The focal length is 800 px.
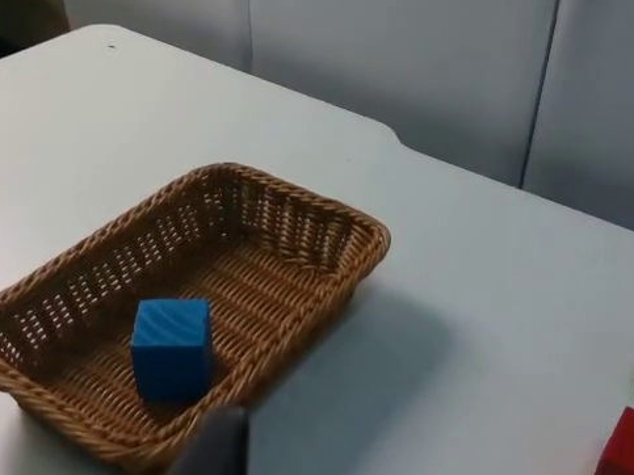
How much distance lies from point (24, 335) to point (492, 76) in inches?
21.30

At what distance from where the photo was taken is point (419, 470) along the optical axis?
53.4 cm

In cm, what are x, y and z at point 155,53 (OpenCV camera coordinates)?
(-21.6, -24.6, 106.6)

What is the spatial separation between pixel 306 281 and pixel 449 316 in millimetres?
121

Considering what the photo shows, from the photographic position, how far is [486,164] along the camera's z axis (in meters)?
0.911

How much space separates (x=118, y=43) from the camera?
1.087m

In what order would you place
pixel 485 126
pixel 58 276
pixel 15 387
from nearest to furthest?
pixel 15 387
pixel 58 276
pixel 485 126

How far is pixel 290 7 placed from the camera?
990mm

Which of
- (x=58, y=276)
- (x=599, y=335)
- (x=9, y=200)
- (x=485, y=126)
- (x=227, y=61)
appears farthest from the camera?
(x=227, y=61)

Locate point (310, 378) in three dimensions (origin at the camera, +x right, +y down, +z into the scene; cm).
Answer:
(-0.5, 10.6, 59.5)

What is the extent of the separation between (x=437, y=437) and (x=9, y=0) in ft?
6.159

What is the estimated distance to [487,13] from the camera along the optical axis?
822 millimetres

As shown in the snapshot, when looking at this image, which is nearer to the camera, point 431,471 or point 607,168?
point 431,471

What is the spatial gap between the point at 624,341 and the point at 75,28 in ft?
3.366

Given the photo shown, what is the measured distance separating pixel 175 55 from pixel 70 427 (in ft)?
2.277

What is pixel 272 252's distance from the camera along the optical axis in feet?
2.301

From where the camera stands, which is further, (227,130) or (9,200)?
(227,130)

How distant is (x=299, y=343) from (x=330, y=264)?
130mm

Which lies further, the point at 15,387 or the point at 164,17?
the point at 164,17

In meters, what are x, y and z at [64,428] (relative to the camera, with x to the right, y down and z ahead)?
(-0.148, 0.112, 0.465)

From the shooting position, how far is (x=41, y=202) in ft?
2.522

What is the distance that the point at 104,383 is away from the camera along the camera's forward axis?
568 mm

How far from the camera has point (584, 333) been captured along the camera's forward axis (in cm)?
65.0
